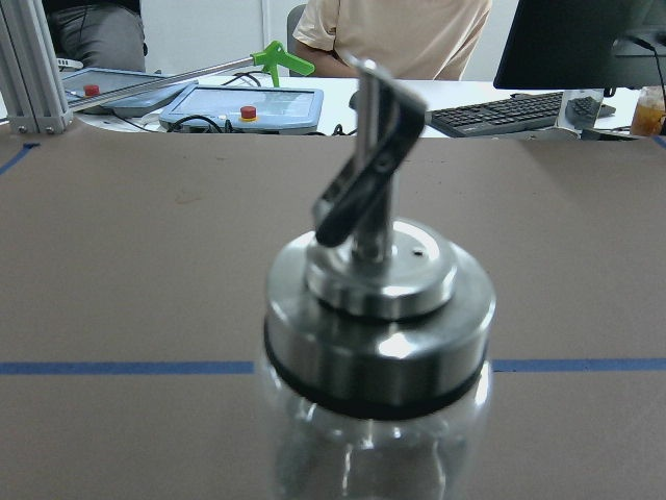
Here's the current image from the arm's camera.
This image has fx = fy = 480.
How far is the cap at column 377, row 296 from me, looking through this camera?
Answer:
~140 millimeters.
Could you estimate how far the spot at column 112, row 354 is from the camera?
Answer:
~306 millimeters.
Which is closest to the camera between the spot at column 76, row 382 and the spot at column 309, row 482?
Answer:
The spot at column 309, row 482.
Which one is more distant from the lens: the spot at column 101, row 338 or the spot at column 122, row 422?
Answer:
The spot at column 101, row 338.
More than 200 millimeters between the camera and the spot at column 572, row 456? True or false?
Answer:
True.
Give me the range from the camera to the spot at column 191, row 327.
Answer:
~328 millimeters.
